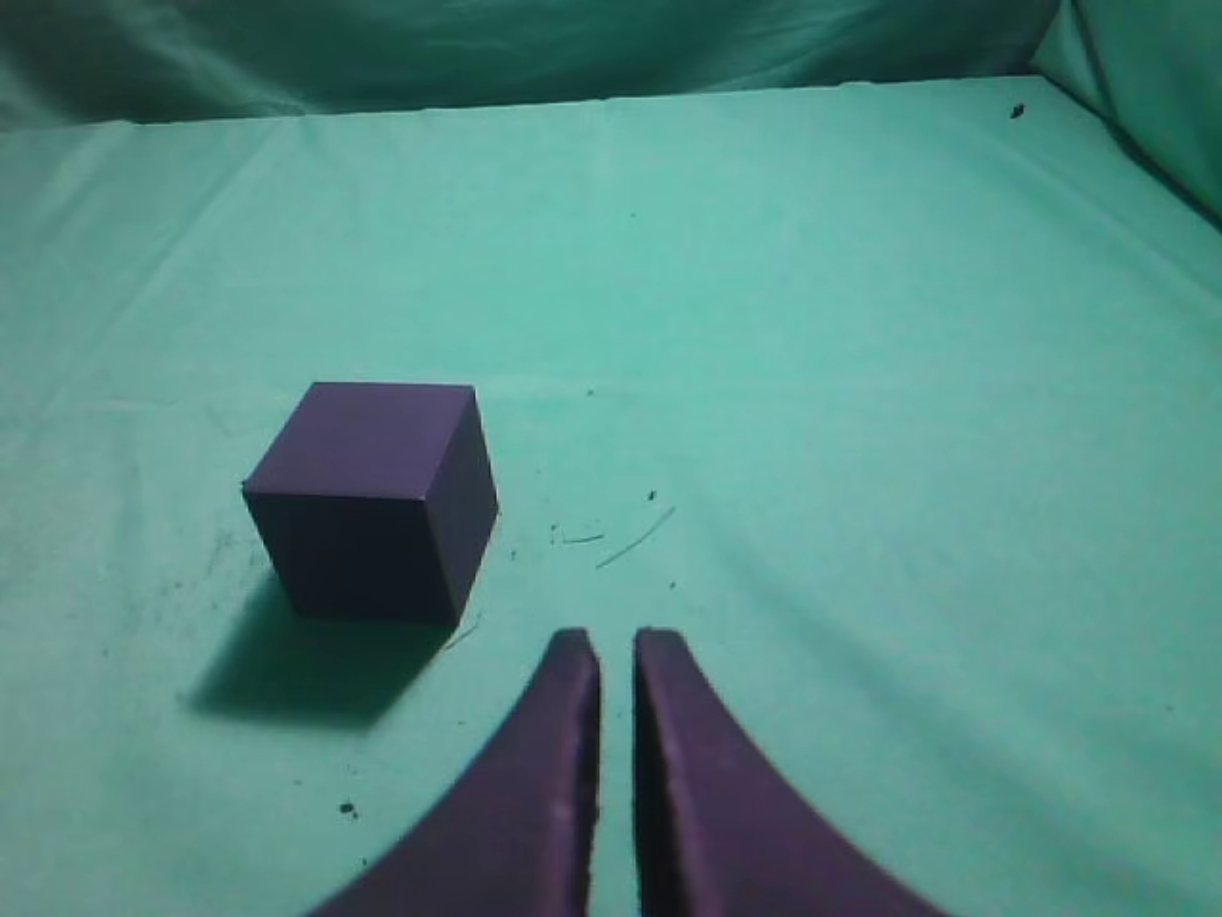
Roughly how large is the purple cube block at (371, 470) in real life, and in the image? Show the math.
True size: about 7.2 cm
Opposite edges: (365, 618), (375, 385)
Size in the image = sqrt((375 - 365)^2 + (618 - 385)^2) = 233 px
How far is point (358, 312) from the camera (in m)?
0.445
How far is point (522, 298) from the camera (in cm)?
44.6
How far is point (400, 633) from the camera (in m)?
0.285
